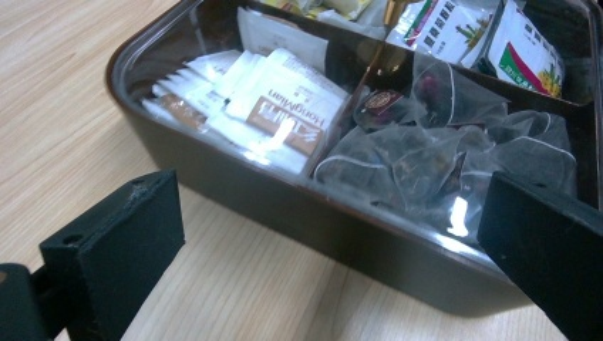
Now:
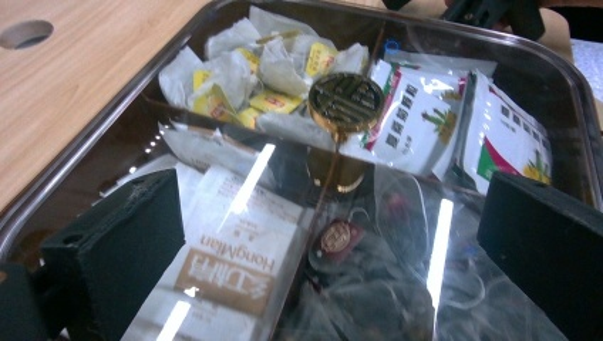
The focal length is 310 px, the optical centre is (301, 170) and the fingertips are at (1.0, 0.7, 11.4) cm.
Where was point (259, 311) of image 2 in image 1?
[310, 152]
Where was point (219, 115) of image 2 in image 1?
[289, 9]
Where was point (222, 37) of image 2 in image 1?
out of view
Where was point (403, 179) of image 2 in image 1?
[437, 64]
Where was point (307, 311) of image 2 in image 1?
[352, 144]
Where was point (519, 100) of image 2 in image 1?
[541, 29]
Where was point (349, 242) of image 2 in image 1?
[388, 101]
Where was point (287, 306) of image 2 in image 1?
[335, 141]
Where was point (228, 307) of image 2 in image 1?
[286, 143]
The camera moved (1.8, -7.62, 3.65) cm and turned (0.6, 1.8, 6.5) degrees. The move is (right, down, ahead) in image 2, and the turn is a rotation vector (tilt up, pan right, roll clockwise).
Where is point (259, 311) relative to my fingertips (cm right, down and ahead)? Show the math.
Match in image 1: (310, 152)
Lens distortion: small
With the camera's turn undone = (310, 152) rotated by (-0.6, -1.8, -6.5) degrees = (298, 155)
Disparity in y = 155 - 311 = -156 px
Pixels from centre = 155 - 170 = -15 px
Depth = (focal length * move down - pixels from centre * move ahead) / disparity = (310 * (-7.62) - (-15) * 3.65) / (-156) = (-2362.2 - (-54.75)) / (-156) = -2307.45 / (-156) = 14.8 cm
Right of the camera = (x - centre x) * depth / focal length = (259 - 301) * 14.8 / 310 = -2.0 cm
Down from the camera = (y - centre y) * depth / focal length = (311 - 170) * 14.8 / 310 = 6.7 cm
From the fingertips = (right, down, depth) - fingertips = (-2.0, 6.7, 14.8) - (1.0, 0.7, 11.4) = (-3.0, 6.0, 3.4) cm
Between the fingers? no
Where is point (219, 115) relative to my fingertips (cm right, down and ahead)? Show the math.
Match in image 1: (289, 9)
Lens distortion: small
With the camera's turn undone = (289, 9) rotated by (-0.6, -1.8, -6.5) degrees = (261, 16)
Disparity in y = 16 - 115 = -99 px
Pixels from centre = 16 - 170 = -154 px
Depth = (focal length * move down - pixels from centre * move ahead) / disparity = (310 * (-7.62) - (-154) * 3.65) / (-99) = (-2362.2 - (-562.1)) / (-99) = -1800.1 / (-99) = 18.2 cm
Right of the camera = (x - centre x) * depth / focal length = (219 - 301) * 18.2 / 310 = -4.8 cm
Down from the camera = (y - centre y) * depth / focal length = (115 - 170) * 18.2 / 310 = -3.2 cm
From the fingertips = (right, down, depth) - fingertips = (-4.8, -3.2, 18.2) - (1.0, 0.7, 11.4) = (-5.8, -3.9, 6.8) cm
Between the fingers? no
